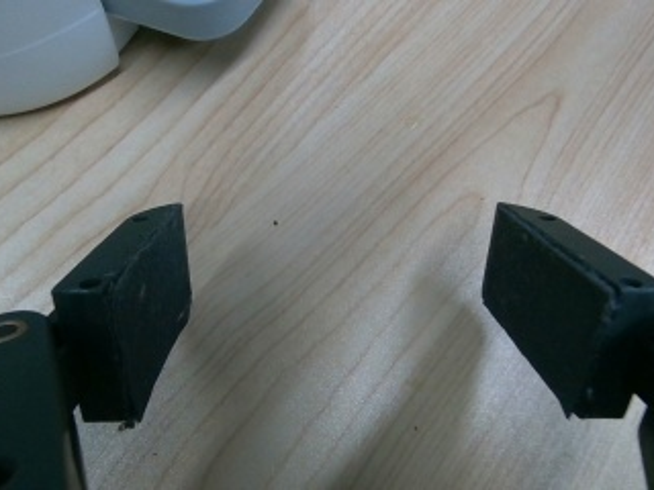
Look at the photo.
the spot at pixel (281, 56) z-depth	14 cm
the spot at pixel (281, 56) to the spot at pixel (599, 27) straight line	11 cm
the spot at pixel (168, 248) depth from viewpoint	8 cm
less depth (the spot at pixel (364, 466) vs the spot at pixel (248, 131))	the spot at pixel (364, 466)
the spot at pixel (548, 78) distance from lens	14 cm
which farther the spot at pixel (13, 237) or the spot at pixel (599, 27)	the spot at pixel (599, 27)
